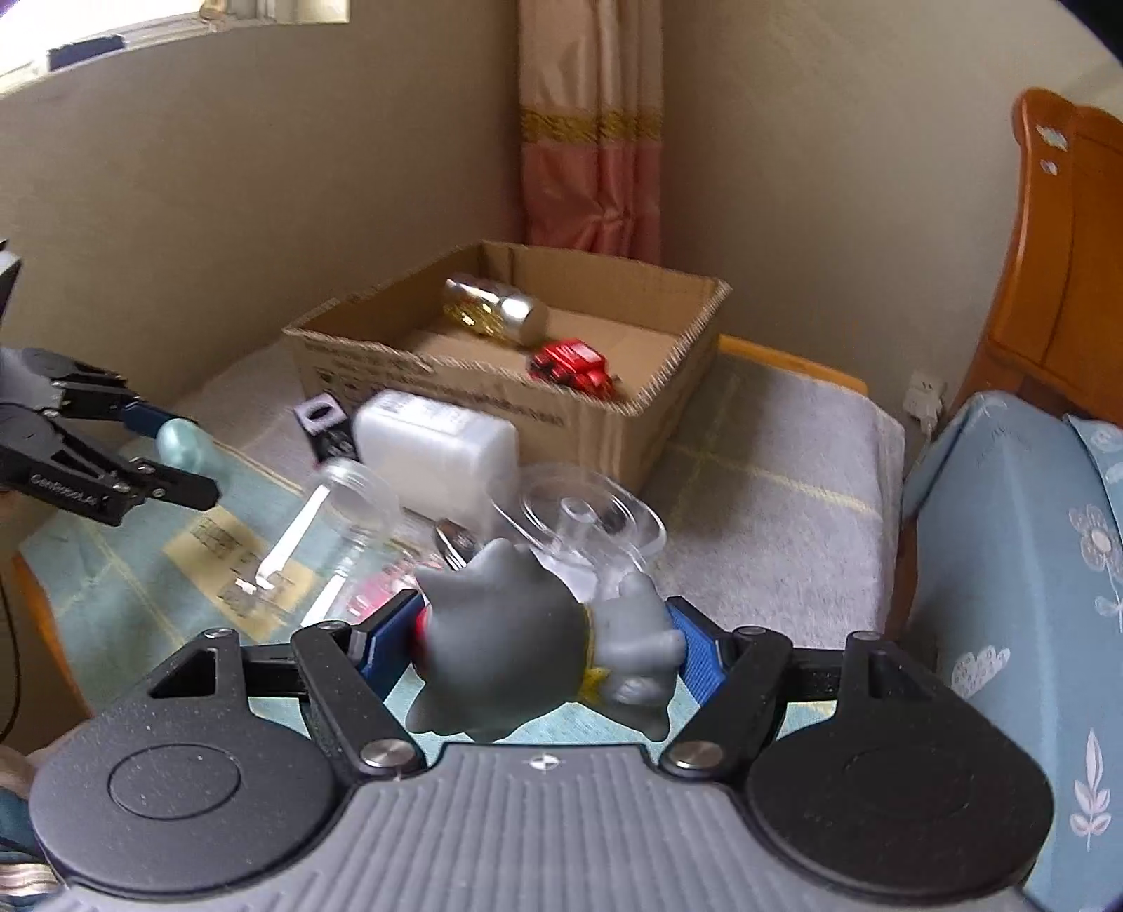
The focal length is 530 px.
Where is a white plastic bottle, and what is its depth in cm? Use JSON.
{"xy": [442, 454], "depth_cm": 25.6}
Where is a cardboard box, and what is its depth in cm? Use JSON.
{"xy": [649, 318], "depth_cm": 45.6}
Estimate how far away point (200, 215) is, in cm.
39.8
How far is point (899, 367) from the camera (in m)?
0.929
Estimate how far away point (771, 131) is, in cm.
79.4
